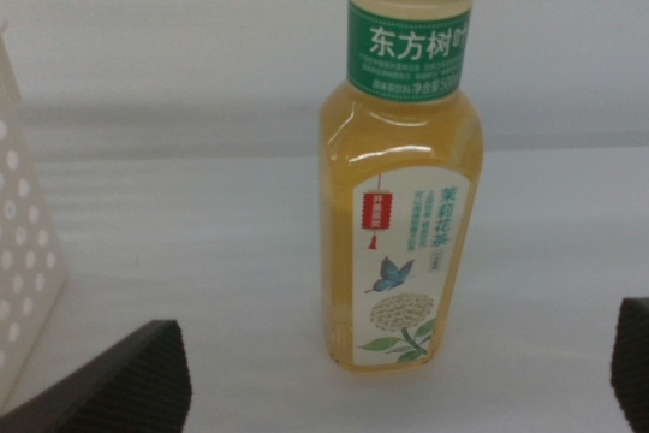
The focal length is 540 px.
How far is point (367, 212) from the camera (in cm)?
20.1
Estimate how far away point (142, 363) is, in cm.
10.0
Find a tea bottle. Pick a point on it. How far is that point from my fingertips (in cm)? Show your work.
Where the fingertips would meet: at (400, 350), depth ~ 11.9 cm
Tea bottle: at (404, 200), depth ~ 19.8 cm
Ahead = object depth - fingertip depth = 19.8 - 11.9 = 7.9 cm
Right of the fingertips ~ 0.4 cm
Down from the fingertips ~ -3.6 cm
Distance = sqrt(ahead**2 + right**2 + down**2) = sqrt(7.9**2 + 0.4**2 + (-3.6)**2) = 8.7 cm
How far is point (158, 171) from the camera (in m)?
0.39
